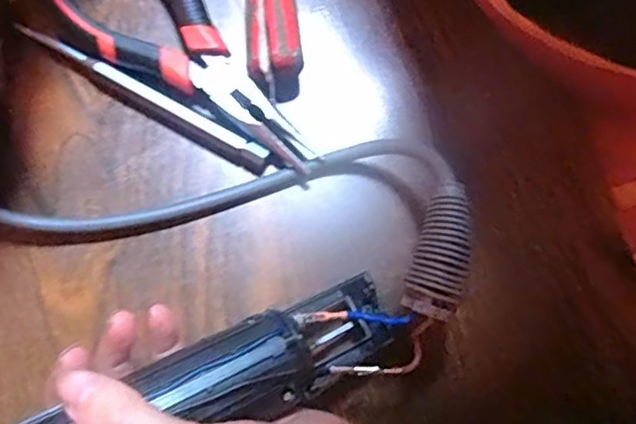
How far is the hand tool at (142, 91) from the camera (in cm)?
27.4
